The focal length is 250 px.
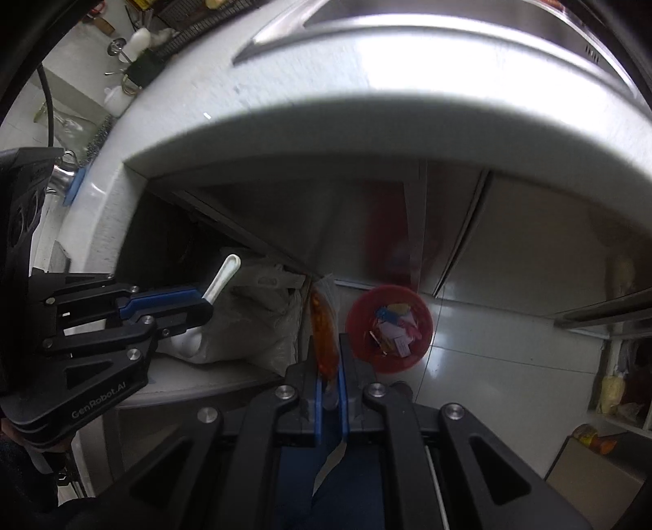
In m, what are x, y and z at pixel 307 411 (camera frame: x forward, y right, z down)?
(0.071, -0.007, 0.043)

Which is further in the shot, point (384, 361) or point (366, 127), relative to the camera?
point (384, 361)

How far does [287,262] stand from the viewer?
58.9cm

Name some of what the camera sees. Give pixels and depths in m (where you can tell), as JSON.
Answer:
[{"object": "spoon", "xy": [222, 279], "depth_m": 0.138}, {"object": "sauce packet", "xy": [322, 330]}, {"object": "red trash bin", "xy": [389, 326], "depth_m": 0.671}]

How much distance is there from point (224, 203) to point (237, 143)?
16.6 cm

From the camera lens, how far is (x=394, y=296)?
23.72 inches

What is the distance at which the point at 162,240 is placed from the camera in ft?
1.372

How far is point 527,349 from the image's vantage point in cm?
58.6

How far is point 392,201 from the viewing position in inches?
7.69

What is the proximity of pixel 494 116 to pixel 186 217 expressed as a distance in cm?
54.3

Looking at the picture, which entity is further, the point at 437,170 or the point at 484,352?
the point at 484,352

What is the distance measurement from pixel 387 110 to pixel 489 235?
186 mm

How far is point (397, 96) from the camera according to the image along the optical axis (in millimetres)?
78

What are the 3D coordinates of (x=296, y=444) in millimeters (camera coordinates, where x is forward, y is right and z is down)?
(63, -10, 51)

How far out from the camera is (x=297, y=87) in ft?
0.293

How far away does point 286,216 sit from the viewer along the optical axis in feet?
1.000

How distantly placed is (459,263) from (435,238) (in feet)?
0.313

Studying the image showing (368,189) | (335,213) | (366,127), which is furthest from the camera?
(335,213)
